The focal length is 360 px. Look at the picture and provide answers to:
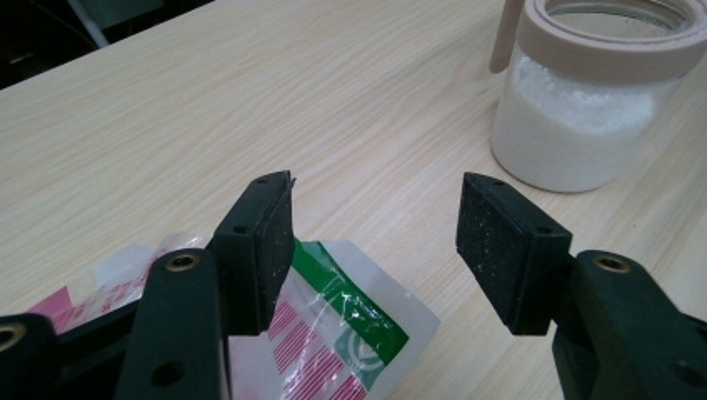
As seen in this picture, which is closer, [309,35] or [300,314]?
[300,314]

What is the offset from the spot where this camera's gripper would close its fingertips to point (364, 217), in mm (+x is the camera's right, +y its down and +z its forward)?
(-3, 8, 110)

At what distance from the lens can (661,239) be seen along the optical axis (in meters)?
0.192

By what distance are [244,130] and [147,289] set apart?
23.8 cm

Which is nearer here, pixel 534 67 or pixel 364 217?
pixel 534 67

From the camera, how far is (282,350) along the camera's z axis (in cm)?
12.7

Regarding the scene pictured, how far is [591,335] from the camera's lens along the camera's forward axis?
0.063 m

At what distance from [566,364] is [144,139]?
0.318m

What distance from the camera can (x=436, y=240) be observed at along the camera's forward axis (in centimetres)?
20.6

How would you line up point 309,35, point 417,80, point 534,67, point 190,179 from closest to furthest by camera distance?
point 534,67 < point 190,179 < point 417,80 < point 309,35

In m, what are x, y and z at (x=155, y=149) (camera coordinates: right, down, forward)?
(-0.155, -0.040, 0.283)

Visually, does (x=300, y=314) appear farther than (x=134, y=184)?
No

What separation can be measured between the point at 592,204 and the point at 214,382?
9.00 inches

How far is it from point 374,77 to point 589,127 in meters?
0.183

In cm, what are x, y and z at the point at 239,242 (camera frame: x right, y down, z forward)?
(-2.3, 0.9, 7.4)

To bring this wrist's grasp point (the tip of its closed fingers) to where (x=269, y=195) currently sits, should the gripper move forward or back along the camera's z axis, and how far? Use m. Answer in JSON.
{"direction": "back", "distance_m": 0.021}

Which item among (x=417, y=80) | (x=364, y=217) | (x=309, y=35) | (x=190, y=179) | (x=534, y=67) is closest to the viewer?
(x=534, y=67)

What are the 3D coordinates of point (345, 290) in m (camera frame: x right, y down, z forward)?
(-0.003, 0.033, 0.134)

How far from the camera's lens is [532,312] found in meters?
0.080

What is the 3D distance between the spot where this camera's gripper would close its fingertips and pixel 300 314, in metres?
0.054

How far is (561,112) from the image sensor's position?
179 mm

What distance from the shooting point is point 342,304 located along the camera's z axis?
13.1 centimetres

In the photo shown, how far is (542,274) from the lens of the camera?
77mm

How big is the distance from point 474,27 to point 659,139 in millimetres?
192

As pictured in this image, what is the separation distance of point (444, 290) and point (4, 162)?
356mm

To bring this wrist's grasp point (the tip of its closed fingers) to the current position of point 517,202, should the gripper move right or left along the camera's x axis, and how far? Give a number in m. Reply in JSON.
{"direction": "right", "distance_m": 0.031}

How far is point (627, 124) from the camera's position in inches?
6.90
